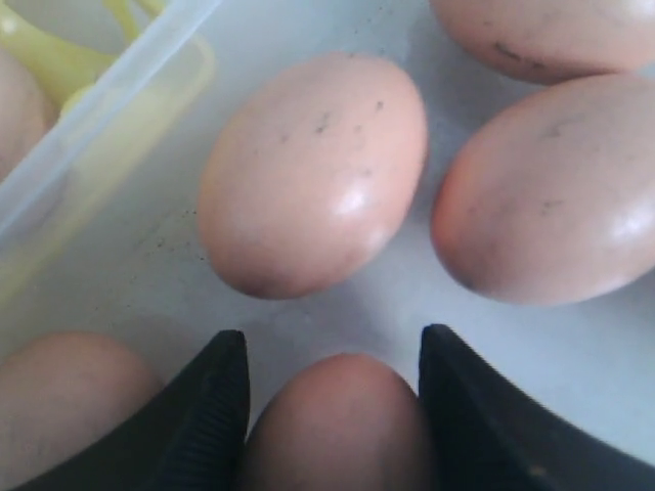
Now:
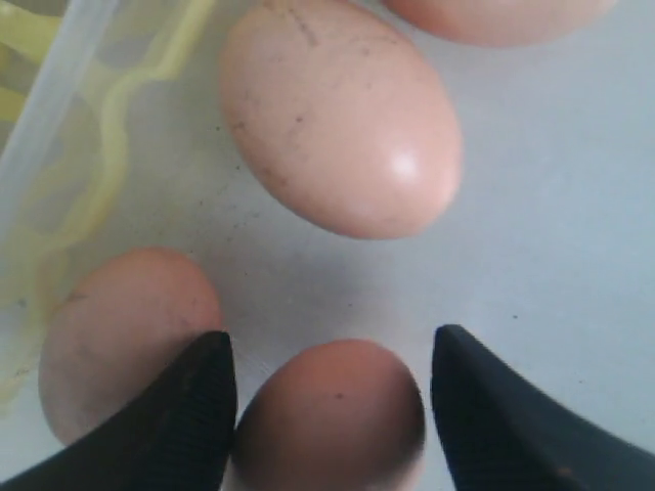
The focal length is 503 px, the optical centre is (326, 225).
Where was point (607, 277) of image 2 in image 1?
out of view
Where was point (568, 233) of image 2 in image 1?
out of view
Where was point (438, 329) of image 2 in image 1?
on the gripper
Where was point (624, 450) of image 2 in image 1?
on the gripper
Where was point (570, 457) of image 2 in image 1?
on the gripper
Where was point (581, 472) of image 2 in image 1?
on the gripper
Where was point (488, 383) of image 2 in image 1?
on the gripper
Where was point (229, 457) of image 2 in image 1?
on the gripper
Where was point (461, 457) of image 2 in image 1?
on the gripper
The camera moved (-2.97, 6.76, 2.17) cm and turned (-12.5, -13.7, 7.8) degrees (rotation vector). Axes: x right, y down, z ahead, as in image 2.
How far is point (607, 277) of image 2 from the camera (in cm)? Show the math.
In image 1: out of view, so can't triangulate
Depth ≈ 12.7 cm
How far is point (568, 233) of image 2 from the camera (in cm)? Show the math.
In image 1: out of view, so can't triangulate
Depth ≈ 12.7 cm
